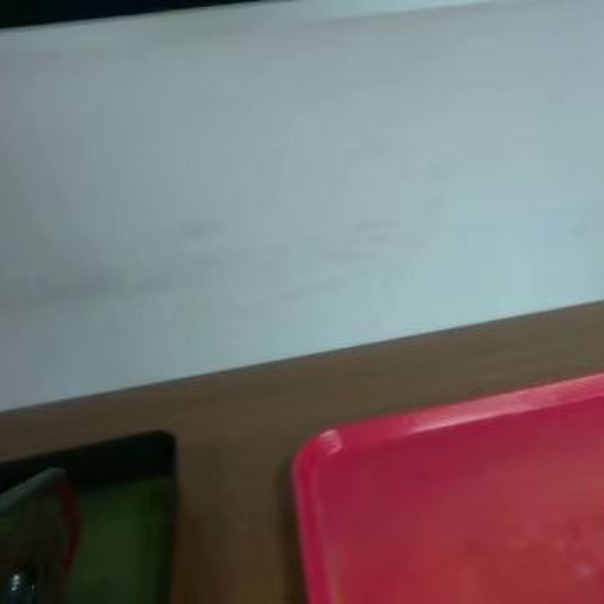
Operator: Need the left-right offset of the tray @ (453, 495) wrt the fingertips. Measure in inches. Positive means right.
Robot: 3.1
Operator: Does the TCP fall short of the tray @ (453, 495) after 20 inches along its heading? Return a boolean.
Robot: false
